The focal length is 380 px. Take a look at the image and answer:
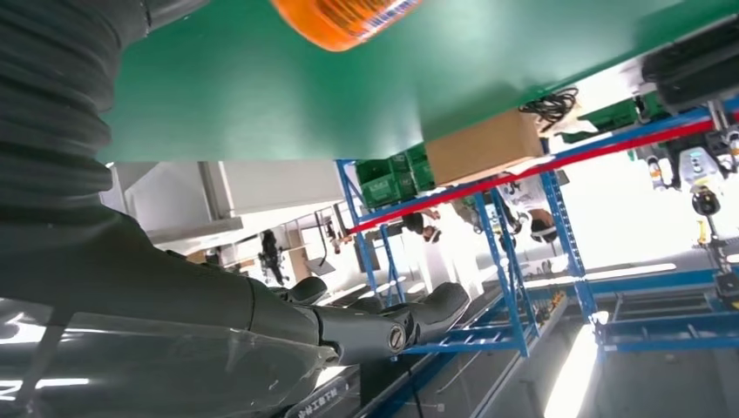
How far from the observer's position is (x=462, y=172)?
0.814 metres

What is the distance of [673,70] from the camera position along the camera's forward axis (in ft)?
2.101

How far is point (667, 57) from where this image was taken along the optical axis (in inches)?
25.23
